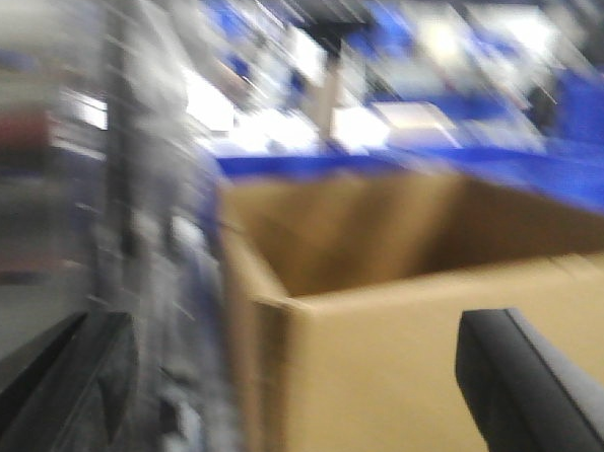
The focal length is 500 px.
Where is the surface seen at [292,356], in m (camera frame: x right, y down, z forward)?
(-0.005, 0.064, 0.252)

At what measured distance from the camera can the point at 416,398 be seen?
29.0cm

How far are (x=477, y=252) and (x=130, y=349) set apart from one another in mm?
561

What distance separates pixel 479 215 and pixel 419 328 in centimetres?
37.0

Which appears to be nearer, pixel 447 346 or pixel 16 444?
pixel 16 444

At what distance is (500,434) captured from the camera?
0.291ft

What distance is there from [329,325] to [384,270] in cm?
41.5

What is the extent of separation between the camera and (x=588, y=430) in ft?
0.24

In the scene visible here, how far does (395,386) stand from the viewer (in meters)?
0.28

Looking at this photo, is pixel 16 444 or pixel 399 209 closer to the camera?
pixel 16 444

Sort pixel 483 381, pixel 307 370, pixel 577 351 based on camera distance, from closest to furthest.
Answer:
pixel 483 381 → pixel 307 370 → pixel 577 351

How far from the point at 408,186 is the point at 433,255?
0.354 ft

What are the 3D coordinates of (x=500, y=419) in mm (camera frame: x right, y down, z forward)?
(34, 33, 88)

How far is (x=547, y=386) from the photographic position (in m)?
0.08

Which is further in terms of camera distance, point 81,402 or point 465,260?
point 465,260

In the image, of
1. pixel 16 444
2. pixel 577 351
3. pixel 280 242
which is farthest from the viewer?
pixel 280 242

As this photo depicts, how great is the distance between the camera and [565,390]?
0.264 feet

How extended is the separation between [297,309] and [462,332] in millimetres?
139

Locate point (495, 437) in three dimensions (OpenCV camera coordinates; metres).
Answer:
(0.034, 0.037, 0.092)

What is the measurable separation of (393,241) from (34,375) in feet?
1.87

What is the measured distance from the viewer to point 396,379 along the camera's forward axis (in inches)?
10.93

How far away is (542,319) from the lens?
1.005 feet

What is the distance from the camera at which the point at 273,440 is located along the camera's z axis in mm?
300
